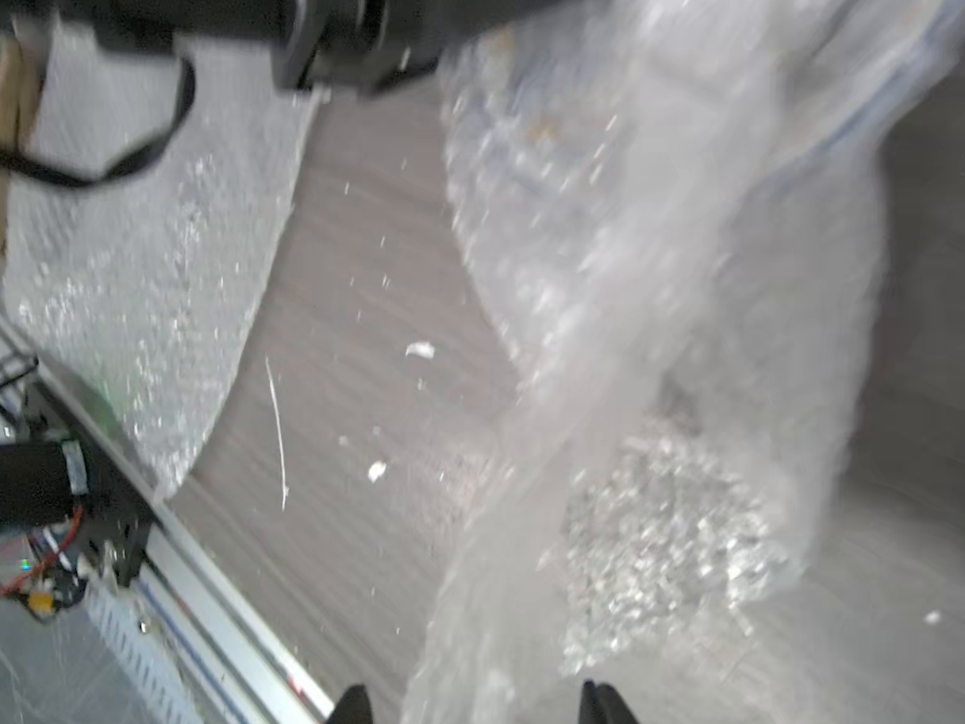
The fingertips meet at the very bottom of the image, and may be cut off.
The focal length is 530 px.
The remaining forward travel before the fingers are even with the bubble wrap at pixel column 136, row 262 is 0.30 m.
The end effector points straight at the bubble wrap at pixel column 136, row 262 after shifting 0.25 m to the left and 0.00 m up.
